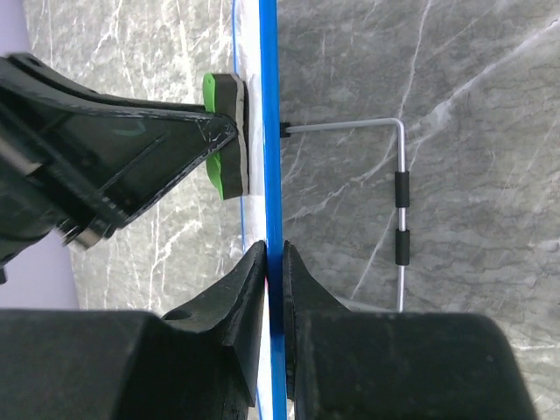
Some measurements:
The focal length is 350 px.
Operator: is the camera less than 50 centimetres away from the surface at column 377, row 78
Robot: Yes
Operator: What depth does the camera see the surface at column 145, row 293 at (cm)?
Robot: Roughly 55 centimetres from the viewpoint.
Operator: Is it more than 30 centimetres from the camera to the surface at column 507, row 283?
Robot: No
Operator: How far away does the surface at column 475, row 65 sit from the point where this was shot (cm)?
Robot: It's about 21 centimetres away.
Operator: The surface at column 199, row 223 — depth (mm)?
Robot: Maybe 419 millimetres.
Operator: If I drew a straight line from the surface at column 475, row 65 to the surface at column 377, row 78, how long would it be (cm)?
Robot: Around 6 centimetres.
